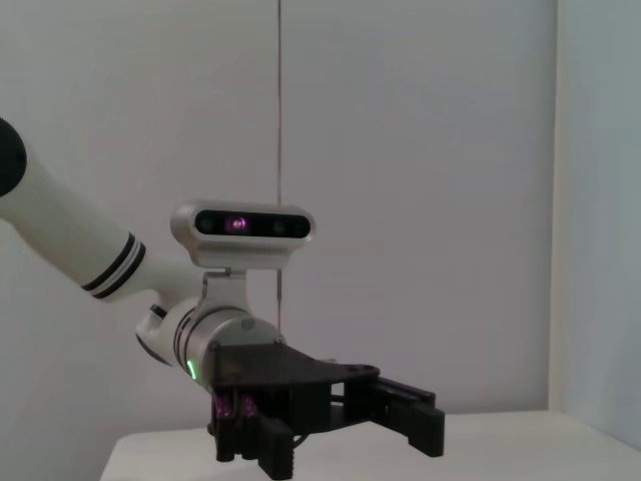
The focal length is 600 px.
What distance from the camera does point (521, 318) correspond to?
725 millimetres

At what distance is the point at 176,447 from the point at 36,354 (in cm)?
17.6

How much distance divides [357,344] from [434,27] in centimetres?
36.2

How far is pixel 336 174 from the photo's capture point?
0.67 meters

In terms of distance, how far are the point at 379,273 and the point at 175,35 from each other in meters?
0.33

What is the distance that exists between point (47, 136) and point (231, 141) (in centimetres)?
18.3

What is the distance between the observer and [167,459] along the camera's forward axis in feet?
1.92

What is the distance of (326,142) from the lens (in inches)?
26.14

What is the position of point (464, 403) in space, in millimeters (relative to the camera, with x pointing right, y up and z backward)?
(161, -189, -716)

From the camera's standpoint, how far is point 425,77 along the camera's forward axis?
2.217ft

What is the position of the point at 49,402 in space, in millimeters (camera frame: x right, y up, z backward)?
(-290, -167, -639)

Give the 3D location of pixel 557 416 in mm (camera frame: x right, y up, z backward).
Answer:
(266, -202, -708)

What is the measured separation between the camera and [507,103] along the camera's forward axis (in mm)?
698

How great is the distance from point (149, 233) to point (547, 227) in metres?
0.46

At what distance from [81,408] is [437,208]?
443 mm

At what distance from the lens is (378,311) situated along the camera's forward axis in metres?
0.69

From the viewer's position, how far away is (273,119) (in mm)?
652

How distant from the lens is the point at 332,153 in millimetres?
667
